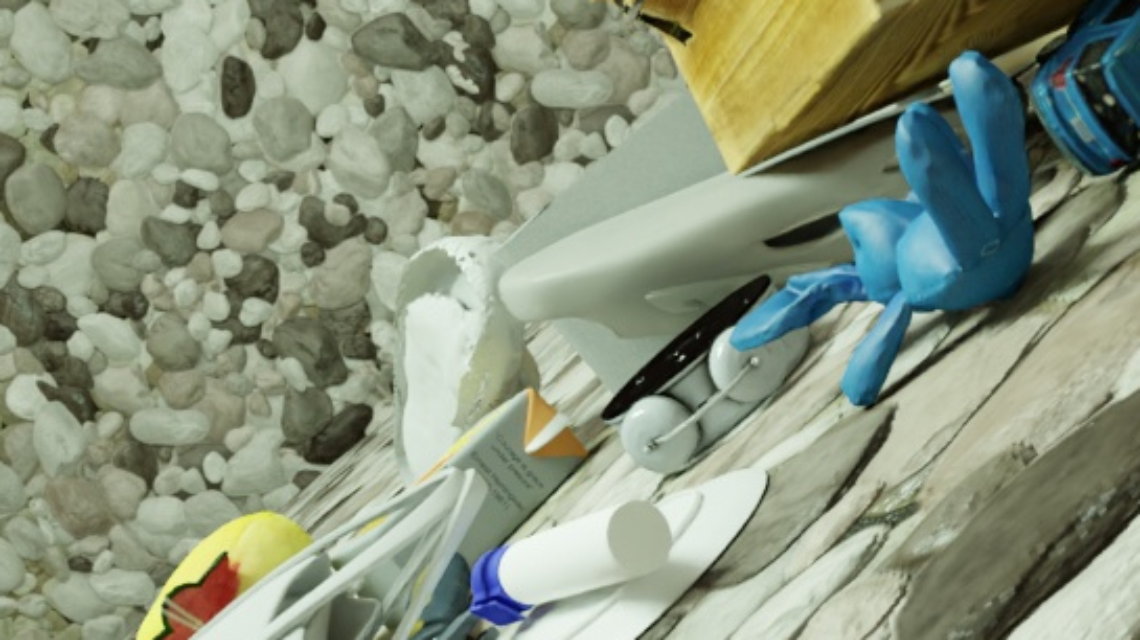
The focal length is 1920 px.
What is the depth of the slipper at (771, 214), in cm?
91.3
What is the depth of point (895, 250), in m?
0.611
